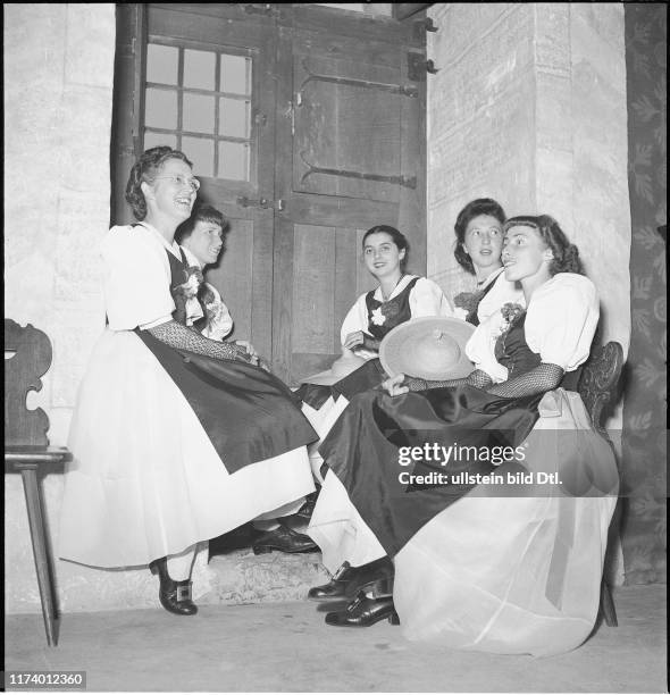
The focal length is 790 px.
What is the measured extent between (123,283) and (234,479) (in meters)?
0.97

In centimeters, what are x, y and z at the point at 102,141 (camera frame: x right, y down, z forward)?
(-109, -96, 369)

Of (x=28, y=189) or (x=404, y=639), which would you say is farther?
(x=28, y=189)

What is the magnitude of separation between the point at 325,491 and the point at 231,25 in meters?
2.96

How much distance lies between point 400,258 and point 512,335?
53.8 inches

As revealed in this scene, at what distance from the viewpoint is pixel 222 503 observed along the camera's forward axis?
10.9ft

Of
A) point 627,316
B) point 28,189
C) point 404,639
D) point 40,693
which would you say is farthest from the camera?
point 627,316

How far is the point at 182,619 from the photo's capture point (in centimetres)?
335

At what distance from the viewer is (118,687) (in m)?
2.47

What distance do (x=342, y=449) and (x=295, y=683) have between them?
0.98 meters

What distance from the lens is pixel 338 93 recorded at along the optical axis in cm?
498

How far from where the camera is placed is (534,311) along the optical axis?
3.13 metres

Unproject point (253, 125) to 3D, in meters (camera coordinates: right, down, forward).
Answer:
(-0.49, -1.35, 4.79)

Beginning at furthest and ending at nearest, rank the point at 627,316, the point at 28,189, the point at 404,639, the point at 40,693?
the point at 627,316 > the point at 28,189 > the point at 404,639 > the point at 40,693

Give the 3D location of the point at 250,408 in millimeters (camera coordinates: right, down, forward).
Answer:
(-362, 260, 3369)

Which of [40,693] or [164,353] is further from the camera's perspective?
[164,353]

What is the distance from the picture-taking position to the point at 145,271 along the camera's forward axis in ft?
11.2

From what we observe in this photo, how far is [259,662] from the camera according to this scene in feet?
9.04

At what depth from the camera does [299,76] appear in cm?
488

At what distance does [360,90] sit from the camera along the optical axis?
5.03 metres

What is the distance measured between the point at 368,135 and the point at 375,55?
0.53 meters

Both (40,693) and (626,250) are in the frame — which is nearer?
(40,693)

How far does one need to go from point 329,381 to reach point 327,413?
8.5 inches
